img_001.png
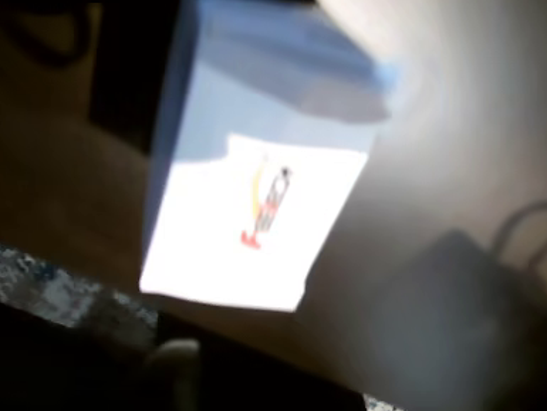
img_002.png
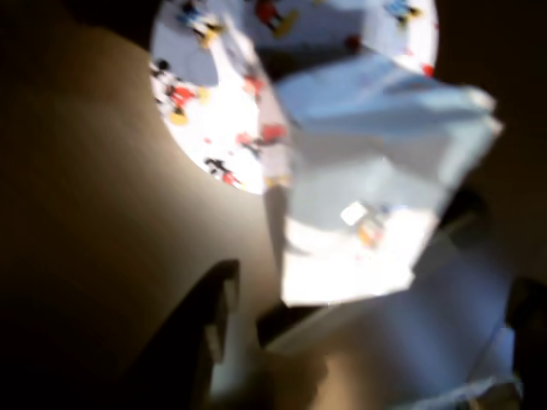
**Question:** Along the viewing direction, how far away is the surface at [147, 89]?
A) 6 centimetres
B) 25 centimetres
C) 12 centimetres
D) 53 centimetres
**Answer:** C) 12 centimetres

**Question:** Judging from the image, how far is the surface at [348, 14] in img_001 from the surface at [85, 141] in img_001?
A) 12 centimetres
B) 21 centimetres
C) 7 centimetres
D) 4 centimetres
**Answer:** A) 12 centimetres

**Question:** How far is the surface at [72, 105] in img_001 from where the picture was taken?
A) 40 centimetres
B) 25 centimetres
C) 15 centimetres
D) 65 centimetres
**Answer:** C) 15 centimetres

